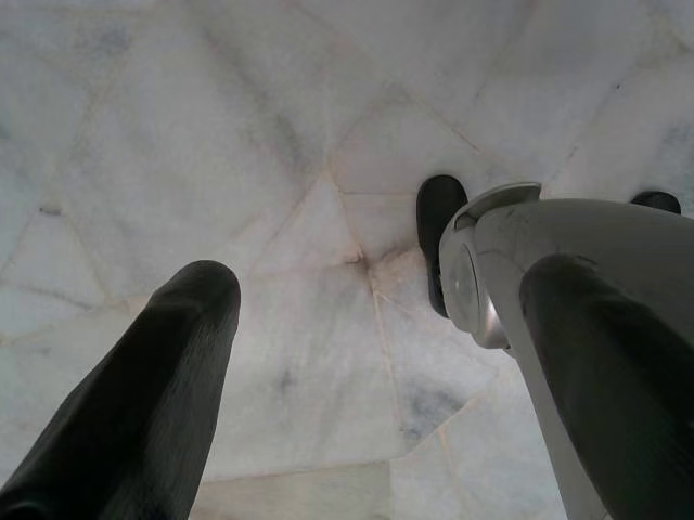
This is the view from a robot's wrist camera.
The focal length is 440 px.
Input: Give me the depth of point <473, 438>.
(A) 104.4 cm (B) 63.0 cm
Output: B
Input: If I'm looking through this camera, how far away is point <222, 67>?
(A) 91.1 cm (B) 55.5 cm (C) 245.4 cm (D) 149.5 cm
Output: B
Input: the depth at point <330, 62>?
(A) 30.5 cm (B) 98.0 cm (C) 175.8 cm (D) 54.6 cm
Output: D
